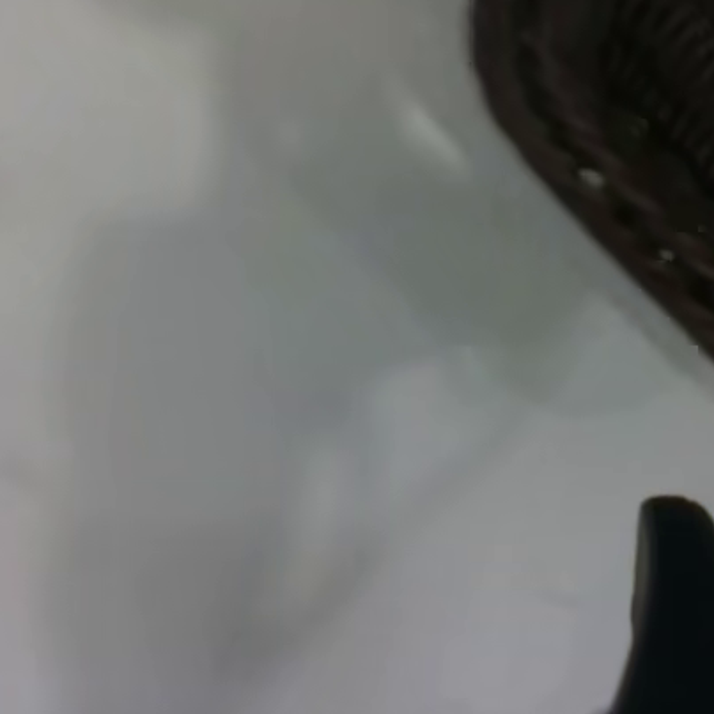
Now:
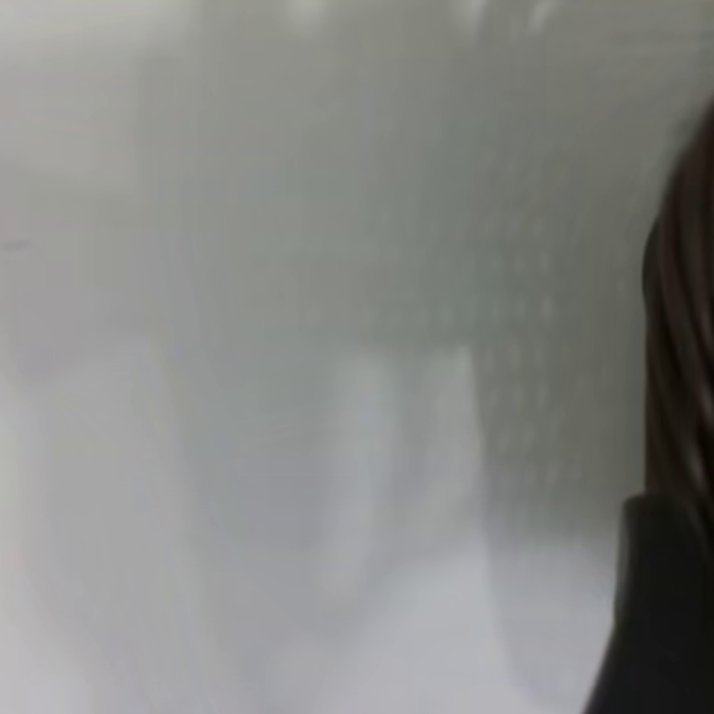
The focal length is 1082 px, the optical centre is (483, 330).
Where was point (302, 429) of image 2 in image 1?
out of view
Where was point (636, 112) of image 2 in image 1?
out of view
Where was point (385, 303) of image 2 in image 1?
out of view
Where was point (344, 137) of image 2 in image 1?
out of view
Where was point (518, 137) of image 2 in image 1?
out of view
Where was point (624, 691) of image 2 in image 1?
on the gripper
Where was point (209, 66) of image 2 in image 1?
out of view
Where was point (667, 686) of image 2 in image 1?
on the gripper
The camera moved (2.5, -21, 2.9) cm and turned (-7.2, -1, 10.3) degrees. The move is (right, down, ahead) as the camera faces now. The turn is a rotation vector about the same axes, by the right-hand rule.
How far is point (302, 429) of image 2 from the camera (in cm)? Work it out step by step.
Match in image 1: out of view, so can't triangulate
Depth ≈ 24.9 cm
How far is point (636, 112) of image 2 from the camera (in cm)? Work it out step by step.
Match in image 1: out of view, so can't triangulate
Depth ≈ 24.0 cm
